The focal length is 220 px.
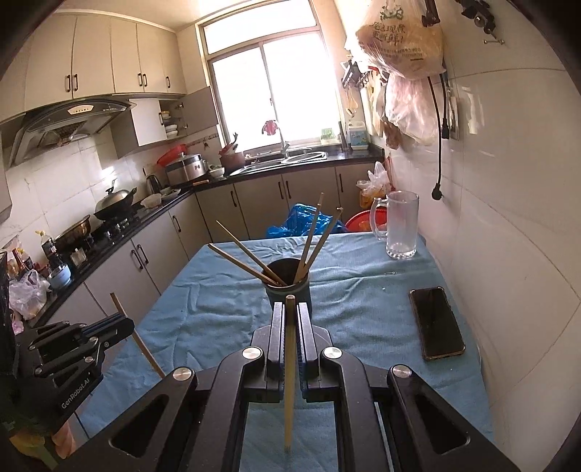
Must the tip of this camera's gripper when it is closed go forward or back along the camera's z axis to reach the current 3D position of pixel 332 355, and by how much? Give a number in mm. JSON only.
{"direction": "back", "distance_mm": 52}

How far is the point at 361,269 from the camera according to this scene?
0.489m

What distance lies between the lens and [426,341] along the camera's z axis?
0.946 ft

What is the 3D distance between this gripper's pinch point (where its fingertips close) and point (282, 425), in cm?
22.8

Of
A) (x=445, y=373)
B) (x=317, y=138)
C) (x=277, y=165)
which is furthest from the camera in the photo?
(x=317, y=138)

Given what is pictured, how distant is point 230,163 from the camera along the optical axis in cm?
180.4

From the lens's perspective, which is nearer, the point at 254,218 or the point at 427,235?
the point at 427,235

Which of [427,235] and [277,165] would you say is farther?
[277,165]

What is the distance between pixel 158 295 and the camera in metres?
1.201

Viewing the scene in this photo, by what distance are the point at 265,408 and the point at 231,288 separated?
1.036 feet

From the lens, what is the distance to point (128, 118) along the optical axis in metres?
1.148

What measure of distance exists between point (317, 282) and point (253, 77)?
6.801 ft

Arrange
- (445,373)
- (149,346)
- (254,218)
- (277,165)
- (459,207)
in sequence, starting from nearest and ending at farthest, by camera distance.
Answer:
(445,373) → (149,346) → (459,207) → (277,165) → (254,218)

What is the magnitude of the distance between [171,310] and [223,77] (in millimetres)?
2207

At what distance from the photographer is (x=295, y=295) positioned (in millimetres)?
357

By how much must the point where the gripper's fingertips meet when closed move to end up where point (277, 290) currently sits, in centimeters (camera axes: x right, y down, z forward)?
(-1.4, 2.5, 21.6)

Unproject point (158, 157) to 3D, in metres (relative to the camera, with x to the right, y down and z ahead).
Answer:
(-1.272, -0.933, 1.813)

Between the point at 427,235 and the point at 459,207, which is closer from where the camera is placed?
the point at 459,207

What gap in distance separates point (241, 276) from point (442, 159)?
692mm

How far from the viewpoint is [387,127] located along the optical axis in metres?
0.839

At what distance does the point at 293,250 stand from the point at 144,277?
979 millimetres

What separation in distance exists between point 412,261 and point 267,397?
1.692 feet

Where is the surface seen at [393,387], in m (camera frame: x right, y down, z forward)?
(0.036, 0.046, 0.058)

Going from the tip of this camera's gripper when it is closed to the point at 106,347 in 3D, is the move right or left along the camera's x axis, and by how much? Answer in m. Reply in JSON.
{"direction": "left", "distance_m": 0.149}

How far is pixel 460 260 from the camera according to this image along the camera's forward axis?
0.499 m

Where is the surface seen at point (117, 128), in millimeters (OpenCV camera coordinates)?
(-1356, -981, 1192)

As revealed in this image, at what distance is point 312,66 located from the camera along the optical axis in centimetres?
148.2
